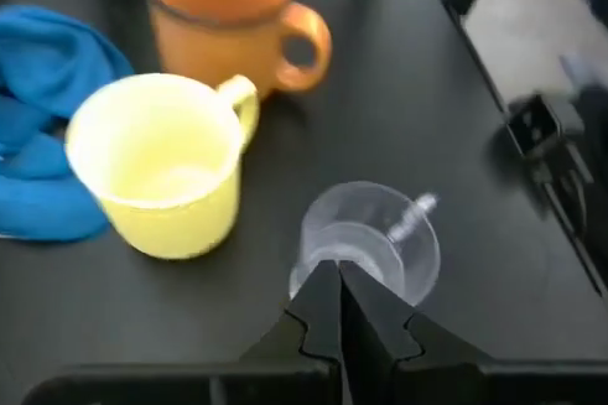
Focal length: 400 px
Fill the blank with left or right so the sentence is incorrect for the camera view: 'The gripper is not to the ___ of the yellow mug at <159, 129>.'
right
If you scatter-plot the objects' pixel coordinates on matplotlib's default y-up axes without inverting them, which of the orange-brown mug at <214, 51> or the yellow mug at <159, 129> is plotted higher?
the yellow mug
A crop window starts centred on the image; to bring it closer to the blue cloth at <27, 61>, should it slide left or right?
left
